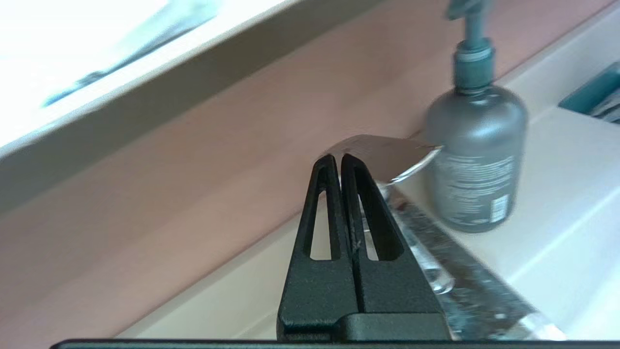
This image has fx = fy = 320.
### How far from the camera would you say the spot at pixel <453, 27> is? Give it in inches. A rough figure will do.
Depth: 11 in.

### the spot at pixel <532, 165> vs the spot at pixel <77, 225>, which is further away
That would be the spot at pixel <532, 165>.

### The spot at pixel <488, 84> is it farther from camera than the spot at pixel <378, 130>?
no

### From the camera, how far is the spot at pixel <565, 39>? Give it in inches. A rough figure will do.
The depth is 14 in.

### Along the viewing direction, how far away is the spot at pixel <441, 55>? Give it in inches. A rough figure will do.
12 in from the camera.

